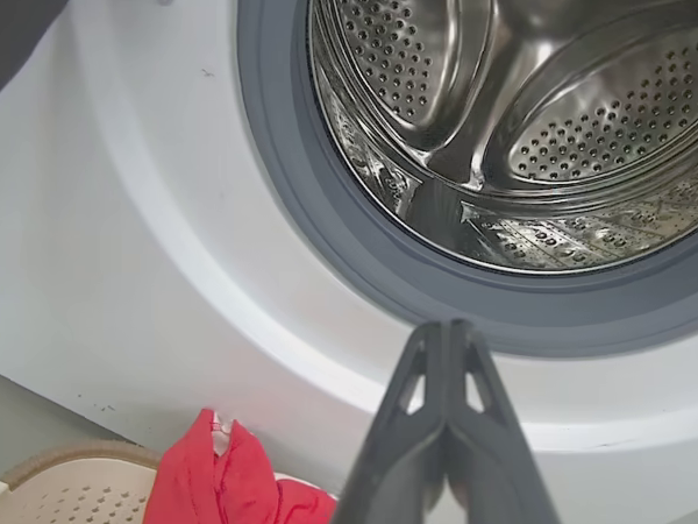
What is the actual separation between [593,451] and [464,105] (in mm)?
448

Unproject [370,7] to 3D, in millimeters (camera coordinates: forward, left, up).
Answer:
(672, -26, 285)

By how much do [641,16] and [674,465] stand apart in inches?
18.37

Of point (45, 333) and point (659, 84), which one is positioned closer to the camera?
point (45, 333)

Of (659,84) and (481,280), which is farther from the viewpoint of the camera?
(659,84)

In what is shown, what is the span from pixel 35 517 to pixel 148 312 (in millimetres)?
168

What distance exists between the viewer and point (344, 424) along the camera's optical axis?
451 mm

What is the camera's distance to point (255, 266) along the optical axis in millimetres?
411

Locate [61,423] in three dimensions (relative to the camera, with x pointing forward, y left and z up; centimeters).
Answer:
(55.2, 25.4, -14.5)

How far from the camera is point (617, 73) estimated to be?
625 mm

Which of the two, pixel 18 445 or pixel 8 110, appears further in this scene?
pixel 18 445

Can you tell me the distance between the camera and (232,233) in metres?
0.400

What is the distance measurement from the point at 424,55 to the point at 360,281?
0.392 m

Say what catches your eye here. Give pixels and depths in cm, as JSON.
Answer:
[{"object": "steel drum", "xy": [572, 122], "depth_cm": 67.0}]

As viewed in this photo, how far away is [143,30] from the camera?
337 mm

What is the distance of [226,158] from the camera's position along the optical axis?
369mm

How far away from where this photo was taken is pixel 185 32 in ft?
1.085

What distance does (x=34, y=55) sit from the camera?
34.3 cm
